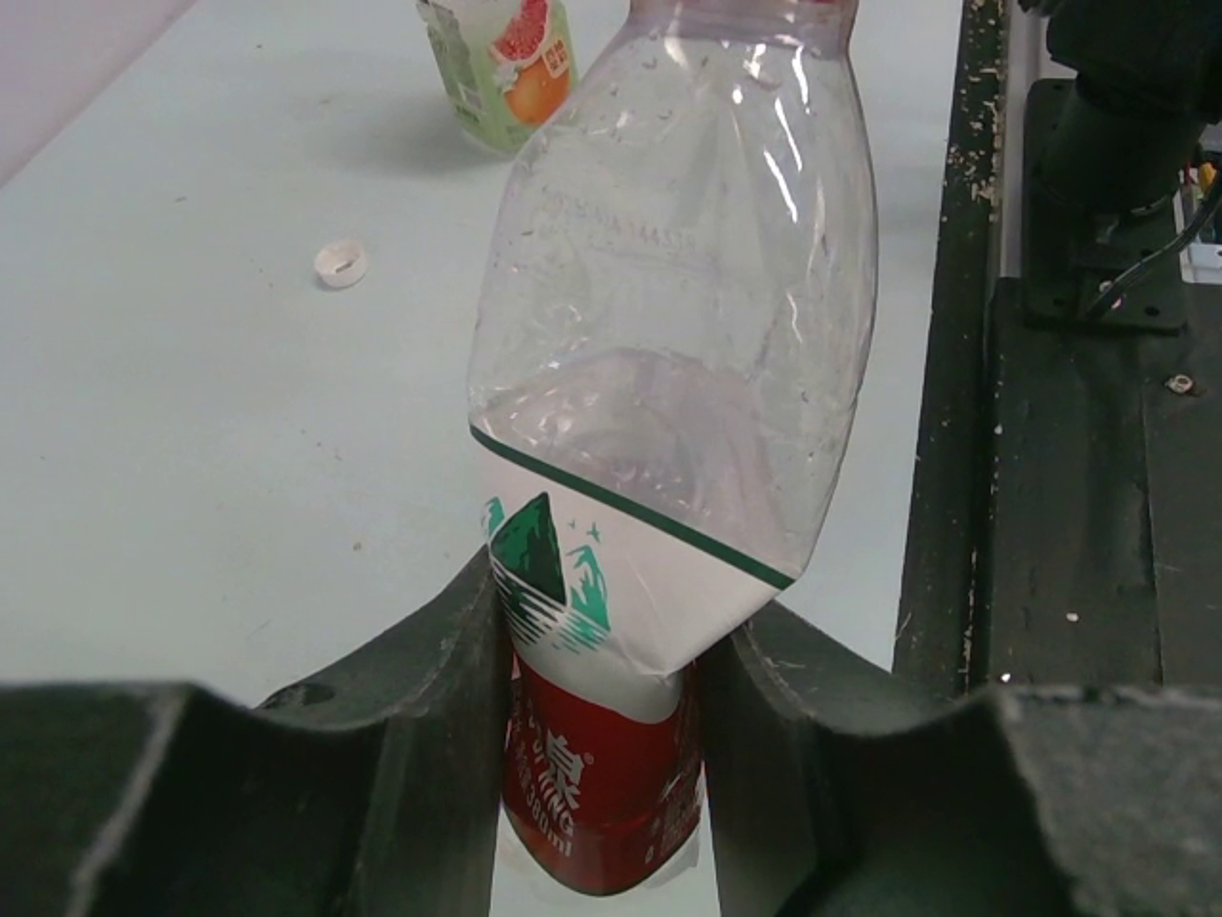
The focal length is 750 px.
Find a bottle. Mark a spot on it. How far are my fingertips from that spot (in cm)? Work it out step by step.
Where the fingertips would meet: pixel (608, 553), depth: about 14.9 cm
Bottle: pixel (676, 300), depth: about 9.9 cm
Forward = object depth - fingertip depth = 9.9 - 14.9 = -5.0 cm
Right of the fingertips: about 1.0 cm
Down from the fingertips: about -3.9 cm
Straight-line distance = sqrt(forward^2 + right^2 + down^2) = sqrt((-5.0)^2 + 1.0^2 + (-3.9)^2) = 6.4 cm
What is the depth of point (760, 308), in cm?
9.7
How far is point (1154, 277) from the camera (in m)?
0.366
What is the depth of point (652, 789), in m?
0.112
